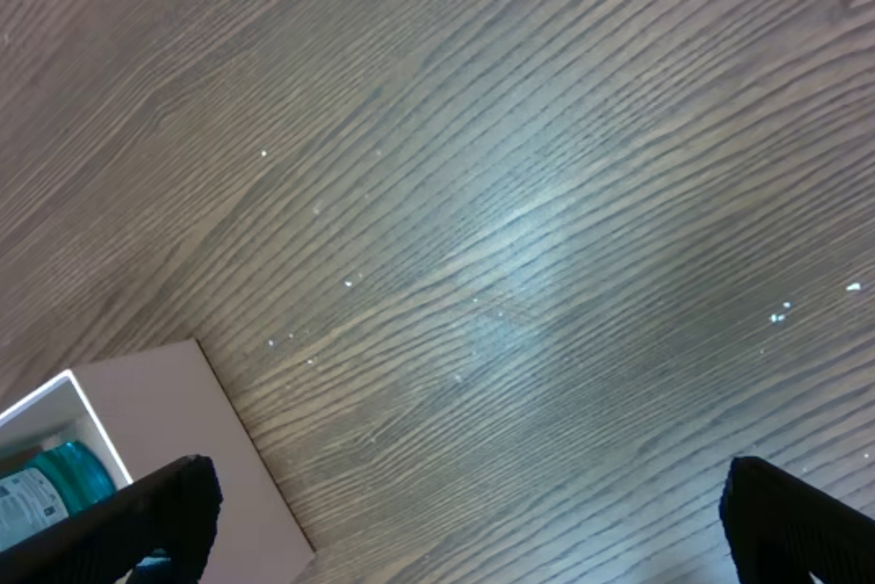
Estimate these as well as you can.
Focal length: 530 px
Sideways move to line up with the box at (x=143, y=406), please. Use cm. left by 20.0
In the approach direction, what's the distance between the fingertips and the bottle? Use cm. Leave out the unit. 19.4
Advance the TCP 40 cm along its approach direction: would it remain short of the box? Nope
Find the gripper displacement, left-right and up-down in the camera view, that aligns it with the bottle. Use cm. left by 31.0, down by 21.3
